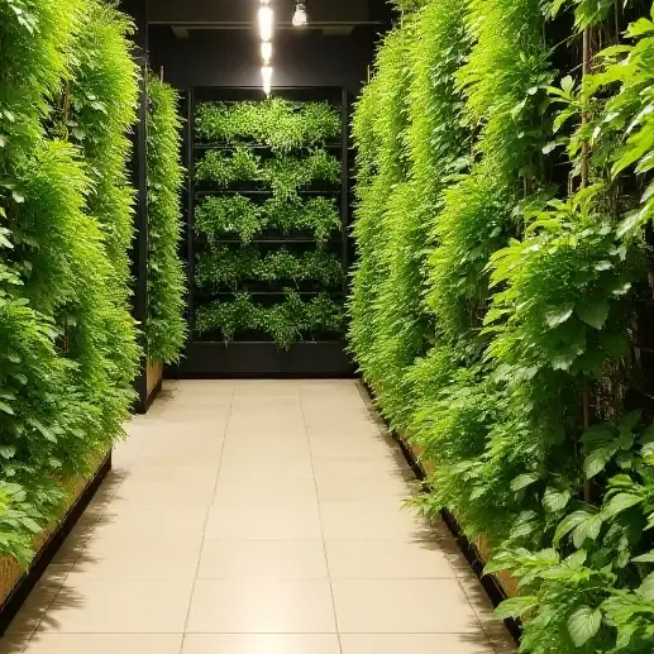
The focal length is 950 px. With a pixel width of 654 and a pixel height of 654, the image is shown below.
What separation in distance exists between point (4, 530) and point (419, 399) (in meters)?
2.25

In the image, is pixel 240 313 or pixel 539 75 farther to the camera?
pixel 240 313

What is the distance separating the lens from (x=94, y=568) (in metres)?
4.32

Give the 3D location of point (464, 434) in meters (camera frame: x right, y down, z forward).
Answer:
(0.51, 0.40, 3.65)

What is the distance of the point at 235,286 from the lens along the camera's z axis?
10273 millimetres

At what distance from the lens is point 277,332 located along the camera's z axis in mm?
10079

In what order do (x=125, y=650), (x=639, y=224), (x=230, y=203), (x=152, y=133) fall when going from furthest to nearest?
(x=230, y=203) → (x=152, y=133) → (x=125, y=650) → (x=639, y=224)

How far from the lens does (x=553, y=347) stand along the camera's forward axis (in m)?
2.62

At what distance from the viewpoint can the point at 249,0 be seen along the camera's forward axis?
8.81m

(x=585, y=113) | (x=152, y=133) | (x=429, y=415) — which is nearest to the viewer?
(x=585, y=113)

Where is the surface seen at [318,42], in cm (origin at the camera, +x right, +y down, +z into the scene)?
(-10, -309, 1006)

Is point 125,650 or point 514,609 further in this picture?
point 125,650

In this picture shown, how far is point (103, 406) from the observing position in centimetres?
464

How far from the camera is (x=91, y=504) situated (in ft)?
17.5

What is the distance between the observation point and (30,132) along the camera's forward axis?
3.54 metres

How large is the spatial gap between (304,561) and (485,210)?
6.14 ft

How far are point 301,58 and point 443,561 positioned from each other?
273 inches

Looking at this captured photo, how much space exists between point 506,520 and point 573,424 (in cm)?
52

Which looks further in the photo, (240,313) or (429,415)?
(240,313)

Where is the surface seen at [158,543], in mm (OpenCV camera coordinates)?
(-820, 1039, 4671)

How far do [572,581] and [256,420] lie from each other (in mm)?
5638

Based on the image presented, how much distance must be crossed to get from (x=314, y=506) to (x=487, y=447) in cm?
203

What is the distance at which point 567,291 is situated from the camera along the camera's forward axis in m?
2.55
